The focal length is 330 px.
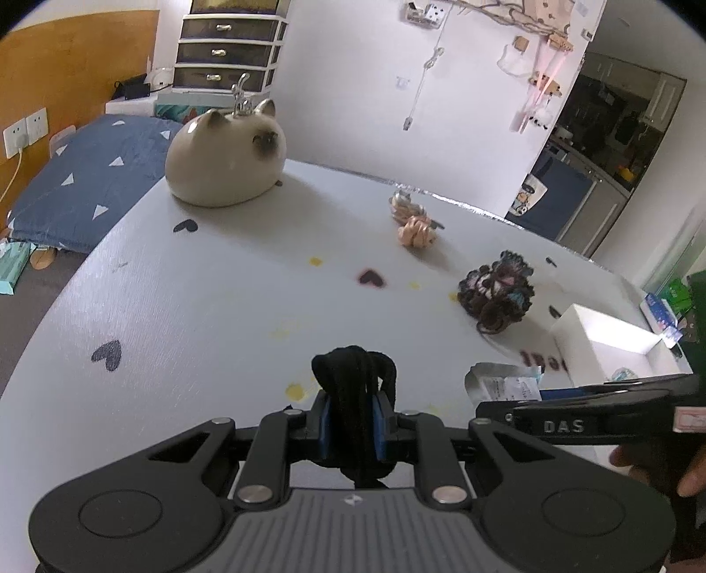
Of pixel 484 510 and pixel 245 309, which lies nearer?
pixel 484 510

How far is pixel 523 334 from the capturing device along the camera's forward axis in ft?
1.20

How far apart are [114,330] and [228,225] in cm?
18.3

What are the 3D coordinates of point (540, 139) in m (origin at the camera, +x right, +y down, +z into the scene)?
(0.809, -0.784, 1.082)

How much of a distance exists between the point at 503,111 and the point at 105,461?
1.50 m

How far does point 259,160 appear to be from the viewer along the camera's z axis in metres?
0.35

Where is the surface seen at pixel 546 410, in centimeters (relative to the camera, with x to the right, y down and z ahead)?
(9.8, 4.5, 14.2)

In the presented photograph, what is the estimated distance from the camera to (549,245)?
59.4cm

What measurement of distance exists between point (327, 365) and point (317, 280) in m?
0.20

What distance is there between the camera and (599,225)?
71.75 inches

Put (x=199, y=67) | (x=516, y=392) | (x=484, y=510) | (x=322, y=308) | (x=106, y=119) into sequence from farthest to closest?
(x=199, y=67) > (x=106, y=119) > (x=322, y=308) > (x=516, y=392) > (x=484, y=510)

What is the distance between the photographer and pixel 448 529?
50mm

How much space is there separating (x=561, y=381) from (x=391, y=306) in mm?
223

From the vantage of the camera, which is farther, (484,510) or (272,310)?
(272,310)

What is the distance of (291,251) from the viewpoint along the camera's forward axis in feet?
1.14

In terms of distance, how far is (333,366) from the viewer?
0.14 metres

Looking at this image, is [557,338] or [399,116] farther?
[399,116]

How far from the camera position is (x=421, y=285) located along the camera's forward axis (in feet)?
1.21

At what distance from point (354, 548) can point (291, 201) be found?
0.43 meters

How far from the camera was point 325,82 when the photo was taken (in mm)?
999

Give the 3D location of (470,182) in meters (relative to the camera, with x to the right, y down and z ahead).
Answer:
(0.521, -0.616, 1.293)

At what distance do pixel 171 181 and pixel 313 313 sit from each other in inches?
9.89

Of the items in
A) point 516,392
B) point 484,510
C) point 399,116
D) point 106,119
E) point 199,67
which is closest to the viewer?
point 484,510
